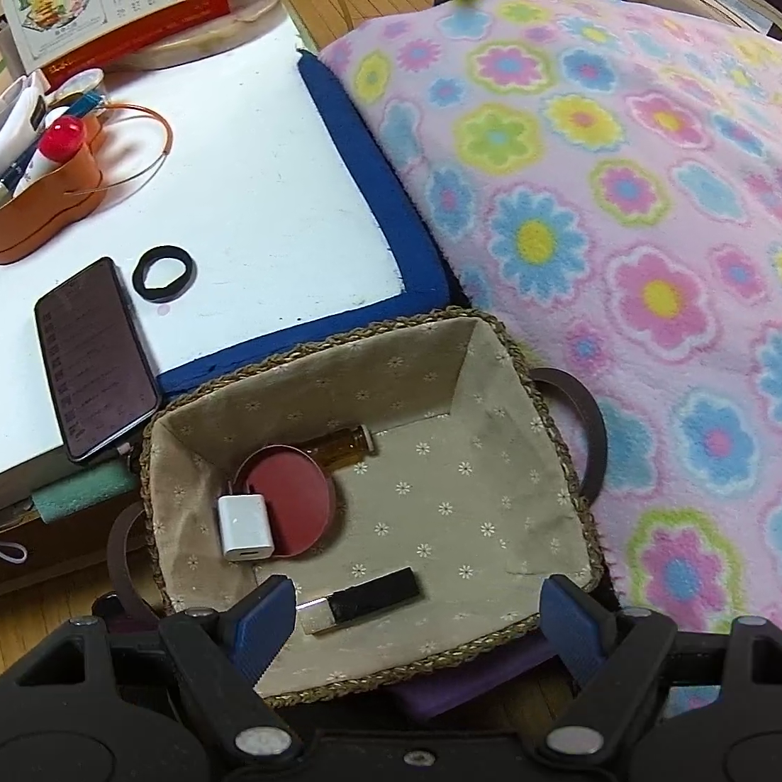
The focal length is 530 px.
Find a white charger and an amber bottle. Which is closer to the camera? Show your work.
White charger: at (245, 529), depth ≈ 32.8 cm
Amber bottle: at (347, 447), depth ≈ 37.1 cm
Comparison: 32.8 < 37.1
Answer: white charger
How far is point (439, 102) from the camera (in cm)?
33.3
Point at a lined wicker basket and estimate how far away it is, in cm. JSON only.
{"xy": [549, 426], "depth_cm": 29.8}
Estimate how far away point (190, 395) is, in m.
0.296
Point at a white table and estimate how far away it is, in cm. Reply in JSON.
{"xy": [247, 178], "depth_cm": 38.1}
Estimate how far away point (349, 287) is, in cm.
35.2
